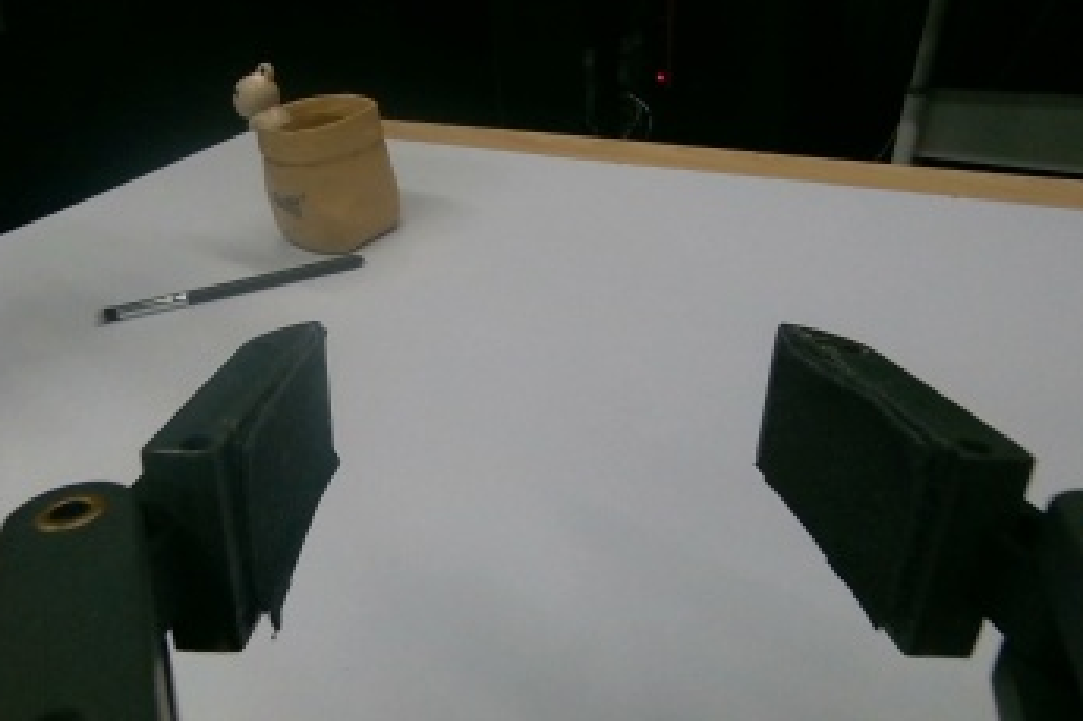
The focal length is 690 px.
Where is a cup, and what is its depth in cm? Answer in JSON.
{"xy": [328, 171], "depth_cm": 38.6}
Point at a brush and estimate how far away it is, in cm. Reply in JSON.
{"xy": [231, 291], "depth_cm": 38.8}
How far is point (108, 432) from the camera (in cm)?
29.6
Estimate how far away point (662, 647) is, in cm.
18.2
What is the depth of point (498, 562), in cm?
21.3
